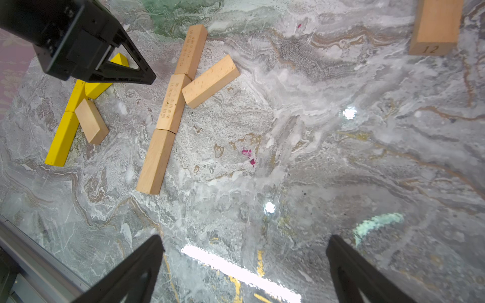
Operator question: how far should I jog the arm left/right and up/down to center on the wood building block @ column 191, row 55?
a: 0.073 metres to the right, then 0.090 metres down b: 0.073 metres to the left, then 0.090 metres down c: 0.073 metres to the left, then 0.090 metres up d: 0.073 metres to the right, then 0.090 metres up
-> c
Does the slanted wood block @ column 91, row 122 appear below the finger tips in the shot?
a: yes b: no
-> b
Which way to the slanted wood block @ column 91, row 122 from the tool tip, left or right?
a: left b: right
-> a
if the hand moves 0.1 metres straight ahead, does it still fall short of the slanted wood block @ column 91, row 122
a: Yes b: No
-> a
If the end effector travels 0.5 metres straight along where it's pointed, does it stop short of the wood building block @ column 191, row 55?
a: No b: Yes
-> a
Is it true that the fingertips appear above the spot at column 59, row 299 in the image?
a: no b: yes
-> b
